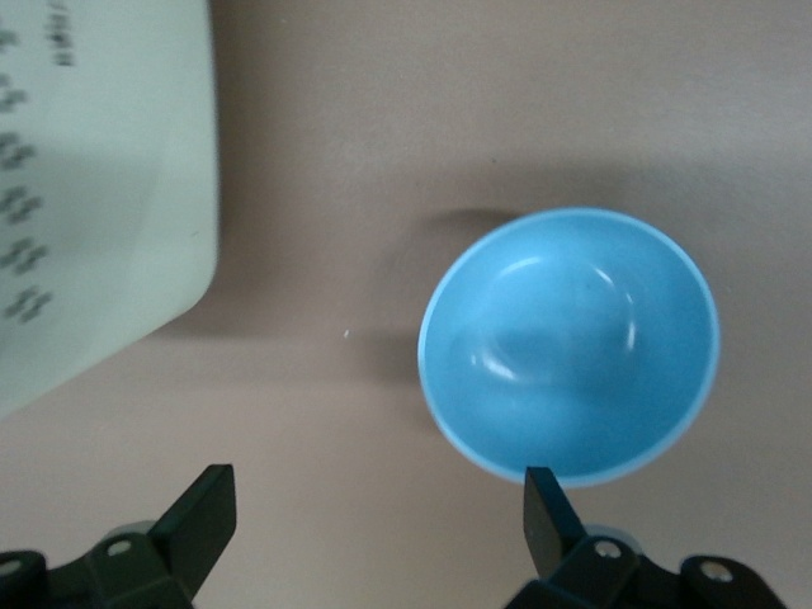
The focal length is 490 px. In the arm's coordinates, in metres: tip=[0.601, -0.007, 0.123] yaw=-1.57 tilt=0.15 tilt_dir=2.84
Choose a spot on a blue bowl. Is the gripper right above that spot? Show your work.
Blue bowl: pixel (567, 348)
Going straight down, the gripper lands at: (401, 368)
Error right in the picture ≈ 0.091 m
Error up in the picture ≈ 0.015 m
Picture right, in the arm's axes = (cos(yaw), sin(yaw)) = (cos(-1.57), sin(-1.57)) = (0.001, -1.000)
Picture up, in the arm's axes = (-sin(yaw), cos(yaw)) = (1.000, 0.001)
Move = error right * picture right + error up * picture up = 0.091 * (0.001, -1.000) + 0.015 * (1.000, 0.001) = (0.015, -0.091) m
New position = tip + move = (0.601, -0.007) + (0.015, -0.091) = (0.616, -0.098) m
Length of the move = sqrt(0.015^2 + (-0.091)^2) = 0.092 m
Lined up (within 0.02 m)? 0.092 >= 0.02, so no
